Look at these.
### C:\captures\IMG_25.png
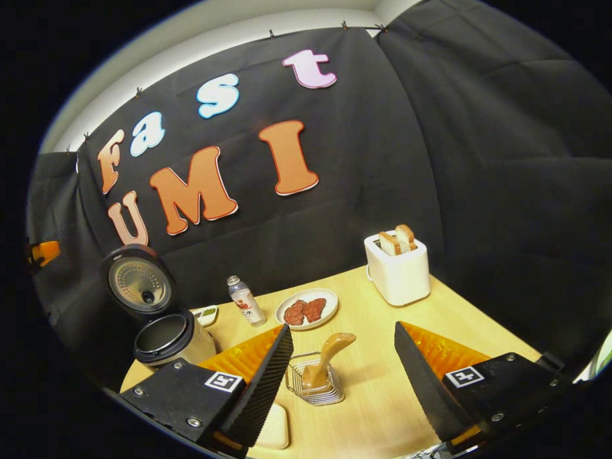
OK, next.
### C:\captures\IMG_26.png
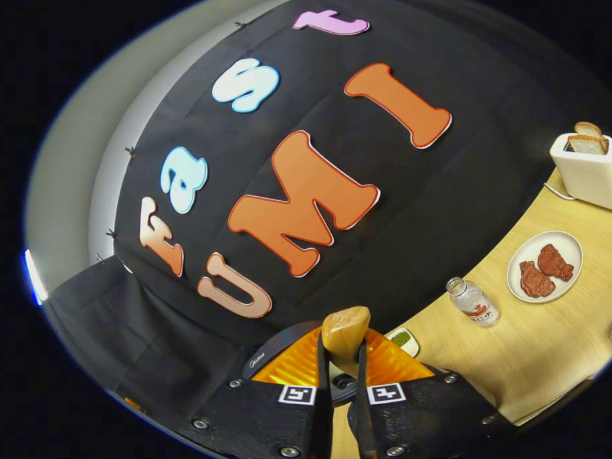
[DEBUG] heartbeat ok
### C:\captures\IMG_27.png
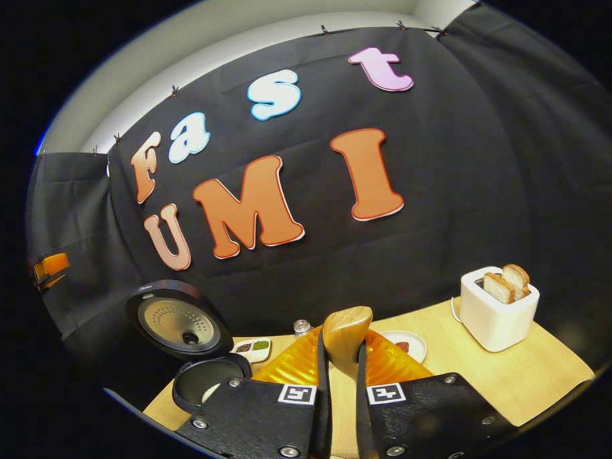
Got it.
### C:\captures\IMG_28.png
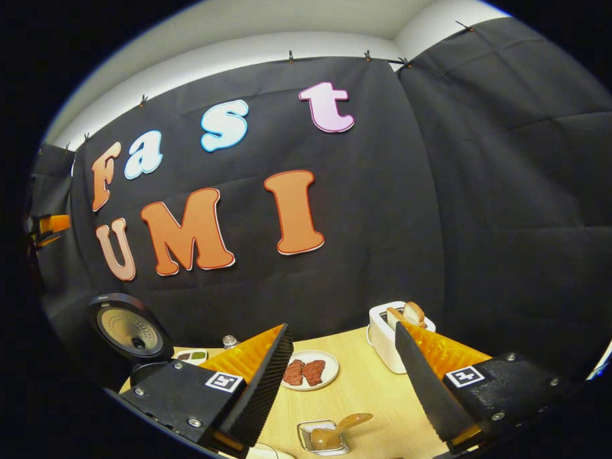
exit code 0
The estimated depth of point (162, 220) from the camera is 0.658 m.
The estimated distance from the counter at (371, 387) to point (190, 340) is 0.773 m.
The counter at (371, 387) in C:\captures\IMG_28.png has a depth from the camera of 0.379 m.
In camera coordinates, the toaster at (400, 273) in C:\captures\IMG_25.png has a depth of 0.444 m.
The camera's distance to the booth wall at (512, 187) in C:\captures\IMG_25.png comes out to 0.404 m.
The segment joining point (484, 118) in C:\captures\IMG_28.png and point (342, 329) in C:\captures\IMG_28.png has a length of 1.046 m.
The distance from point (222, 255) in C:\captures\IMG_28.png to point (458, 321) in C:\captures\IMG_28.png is 0.978 m.
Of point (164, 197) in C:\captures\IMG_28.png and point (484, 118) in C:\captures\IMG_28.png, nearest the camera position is point (484, 118) in C:\captures\IMG_28.png.
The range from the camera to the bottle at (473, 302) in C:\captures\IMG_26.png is 0.278 m.
